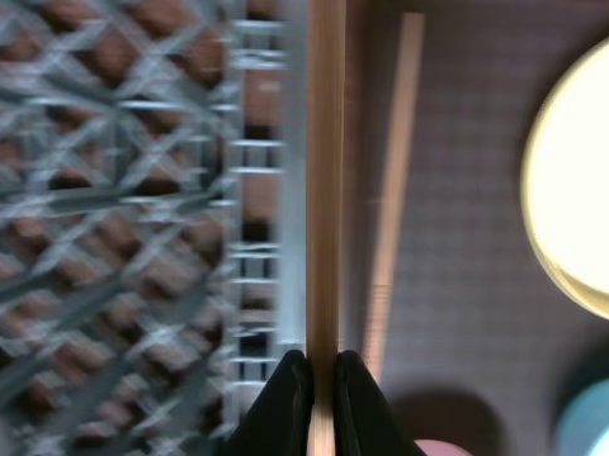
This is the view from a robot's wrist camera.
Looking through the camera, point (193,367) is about 263 mm away.
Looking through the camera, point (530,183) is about 251 mm away.
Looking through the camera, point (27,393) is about 268 mm away.
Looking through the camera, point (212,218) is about 250 mm away.
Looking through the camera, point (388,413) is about 66 mm away.
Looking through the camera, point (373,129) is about 252 mm away.
